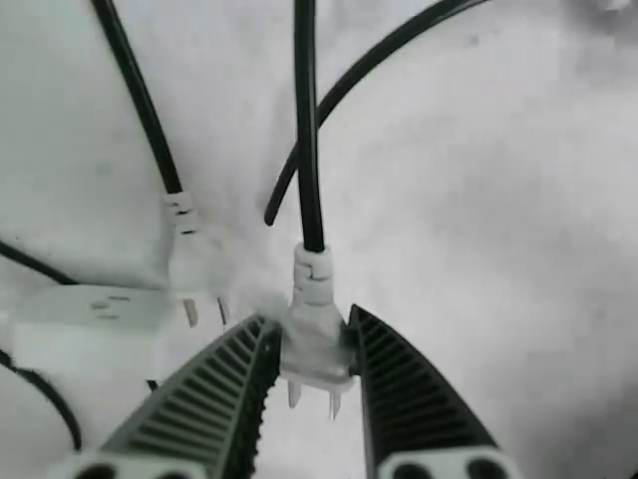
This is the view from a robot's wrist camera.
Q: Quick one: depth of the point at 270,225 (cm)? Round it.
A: In camera coordinates, the point at 270,225 has a depth of 16 centimeters.
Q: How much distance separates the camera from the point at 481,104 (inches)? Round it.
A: The z-distance from the camera to the point at 481,104 is 5 inches.
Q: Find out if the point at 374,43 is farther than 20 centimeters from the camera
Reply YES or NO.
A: NO
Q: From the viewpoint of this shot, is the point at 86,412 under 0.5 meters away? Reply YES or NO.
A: YES
